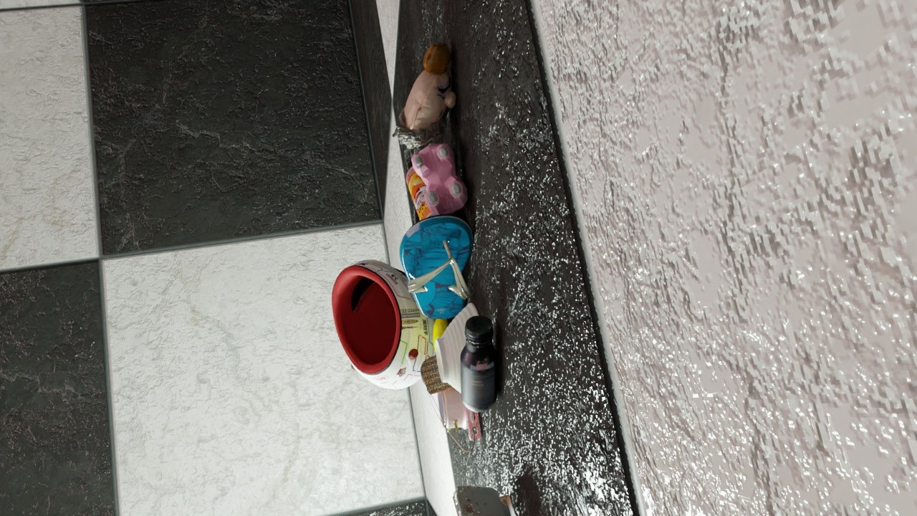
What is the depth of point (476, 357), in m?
0.940
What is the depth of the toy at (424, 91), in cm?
101.2
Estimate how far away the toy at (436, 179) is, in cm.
104.2
